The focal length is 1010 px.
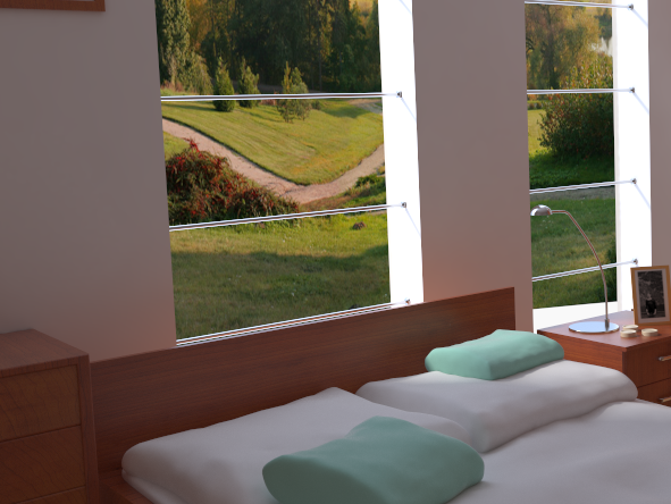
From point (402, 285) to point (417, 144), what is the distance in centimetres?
50

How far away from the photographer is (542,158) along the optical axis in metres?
5.87

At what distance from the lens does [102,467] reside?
101 inches

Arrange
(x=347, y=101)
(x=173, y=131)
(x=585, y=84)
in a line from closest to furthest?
(x=173, y=131) → (x=347, y=101) → (x=585, y=84)

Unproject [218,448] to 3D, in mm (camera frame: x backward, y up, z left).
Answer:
(-2332, -446, 263)

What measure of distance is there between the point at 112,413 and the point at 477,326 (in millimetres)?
1202

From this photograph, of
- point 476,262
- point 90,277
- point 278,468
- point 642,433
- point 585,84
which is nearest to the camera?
point 278,468

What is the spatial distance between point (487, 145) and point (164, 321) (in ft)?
4.31

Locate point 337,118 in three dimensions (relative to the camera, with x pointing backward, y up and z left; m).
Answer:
(-5.49, 0.73, -0.01)

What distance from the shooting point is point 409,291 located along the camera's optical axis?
3467 millimetres

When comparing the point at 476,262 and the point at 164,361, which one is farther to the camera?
the point at 476,262

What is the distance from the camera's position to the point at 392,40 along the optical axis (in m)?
3.39

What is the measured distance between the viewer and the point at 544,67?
5.81 m

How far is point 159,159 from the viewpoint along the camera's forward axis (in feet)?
9.35

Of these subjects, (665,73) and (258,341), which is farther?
(665,73)

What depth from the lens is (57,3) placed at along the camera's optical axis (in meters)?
2.65

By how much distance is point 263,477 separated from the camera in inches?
82.9

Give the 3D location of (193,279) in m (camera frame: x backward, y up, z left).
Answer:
(-5.23, -0.14, 0.72)

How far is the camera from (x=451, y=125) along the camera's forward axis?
11.2 ft

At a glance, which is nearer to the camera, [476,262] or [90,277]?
[90,277]

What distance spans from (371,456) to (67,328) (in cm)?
104

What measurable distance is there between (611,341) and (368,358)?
2.44 ft

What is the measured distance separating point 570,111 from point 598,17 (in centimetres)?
58
